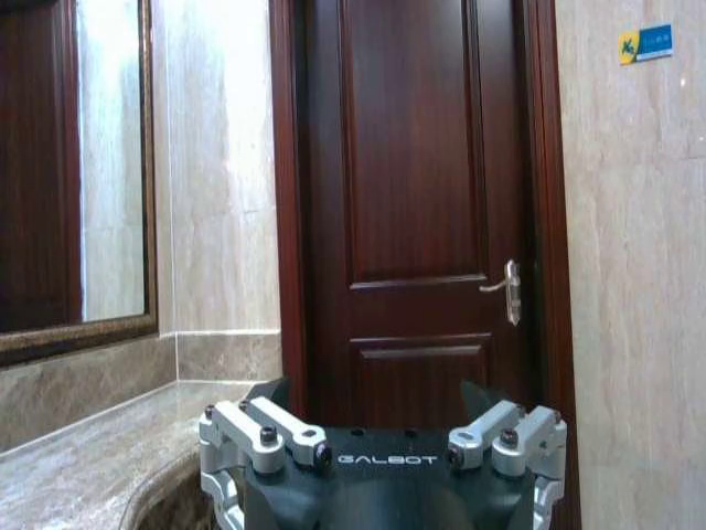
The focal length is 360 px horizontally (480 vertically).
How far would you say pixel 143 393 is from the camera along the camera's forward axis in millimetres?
1027

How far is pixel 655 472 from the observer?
91.7cm

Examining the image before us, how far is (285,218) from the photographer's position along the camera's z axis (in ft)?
3.632

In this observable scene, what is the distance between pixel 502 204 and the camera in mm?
1097

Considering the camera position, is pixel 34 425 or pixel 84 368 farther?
pixel 84 368

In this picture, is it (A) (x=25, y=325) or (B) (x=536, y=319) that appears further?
(B) (x=536, y=319)

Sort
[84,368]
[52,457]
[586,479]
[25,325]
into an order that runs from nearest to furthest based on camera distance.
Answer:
[52,457]
[25,325]
[84,368]
[586,479]

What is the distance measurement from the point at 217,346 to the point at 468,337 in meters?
0.788

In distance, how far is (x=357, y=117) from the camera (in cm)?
119.0

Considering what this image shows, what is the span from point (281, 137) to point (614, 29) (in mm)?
958

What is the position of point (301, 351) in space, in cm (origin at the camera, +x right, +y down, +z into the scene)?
(-18.0, 19.8, 109.1)

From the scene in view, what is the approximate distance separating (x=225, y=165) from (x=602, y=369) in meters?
1.200

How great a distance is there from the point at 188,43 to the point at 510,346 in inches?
50.93

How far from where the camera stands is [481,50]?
1118mm

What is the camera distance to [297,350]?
1088 mm

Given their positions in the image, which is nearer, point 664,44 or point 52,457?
point 52,457

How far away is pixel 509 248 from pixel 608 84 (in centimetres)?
41.0

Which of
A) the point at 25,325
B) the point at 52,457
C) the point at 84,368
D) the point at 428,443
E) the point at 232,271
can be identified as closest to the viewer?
the point at 428,443

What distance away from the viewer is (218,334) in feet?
3.767

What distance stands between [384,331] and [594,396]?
0.588 metres

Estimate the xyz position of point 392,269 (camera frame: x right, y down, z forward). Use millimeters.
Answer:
(100, 13, 1157)

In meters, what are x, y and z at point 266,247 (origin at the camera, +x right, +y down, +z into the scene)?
(-0.301, -0.040, 1.143)

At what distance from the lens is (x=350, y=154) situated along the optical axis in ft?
3.905
